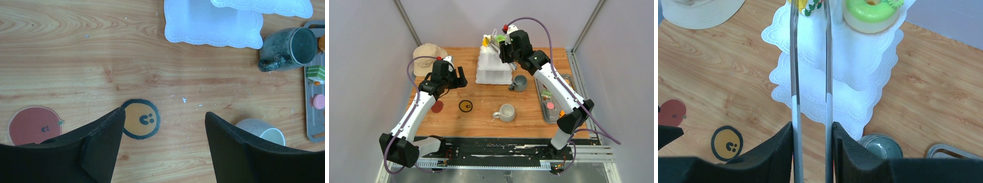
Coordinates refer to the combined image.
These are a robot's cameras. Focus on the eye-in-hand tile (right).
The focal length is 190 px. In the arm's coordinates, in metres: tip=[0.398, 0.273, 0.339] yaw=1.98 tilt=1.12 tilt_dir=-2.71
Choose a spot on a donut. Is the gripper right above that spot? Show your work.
Donut: at (869, 11)
Where the gripper would land: (826, 143)
Gap right in the picture ≈ 0.060 m
Gap up in the picture ≈ 0.139 m
Picture right, in the arm's axes = (cos(yaw), sin(yaw)) = (cos(1.98), sin(1.98)) = (-0.398, 0.917)
Picture up, in the arm's axes = (-sin(yaw), cos(yaw)) = (-0.917, -0.398)
Move = gap right × picture right + gap up × picture up = 0.060 × (-0.398, 0.917) + 0.139 × (-0.917, -0.398) = (-0.151, 0.000) m
Goal = tip + move = (0.398, 0.273) + (-0.151, 0.000) = (0.247, 0.273) m
Length of the move = √((-0.151)² + 0.000²) = 0.151 m
Lined up (within 0.02 m)? 0.151 ≥ 0.02, so no
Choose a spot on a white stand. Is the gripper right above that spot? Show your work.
White stand: at (856, 65)
Where the gripper would land: (826, 143)
Gap right in the picture ≈ 0.046 m
Gap up in the picture ≈ 0.084 m
Picture right, in the arm's axes = (cos(yaw), sin(yaw)) = (cos(1.98), sin(1.98)) = (-0.398, 0.917)
Picture up, in the arm's axes = (-sin(yaw), cos(yaw)) = (-0.917, -0.398)
Move = gap right × picture right + gap up × picture up = 0.046 × (-0.398, 0.917) + 0.084 × (-0.917, -0.398) = (-0.095, 0.009) m
Goal = tip + move = (0.398, 0.273) + (-0.095, 0.009) = (0.303, 0.282) m
Length of the move = √((-0.095)² + 0.009²) = 0.095 m
Lined up (within 0.02 m)? 0.095 ≥ 0.02, so no
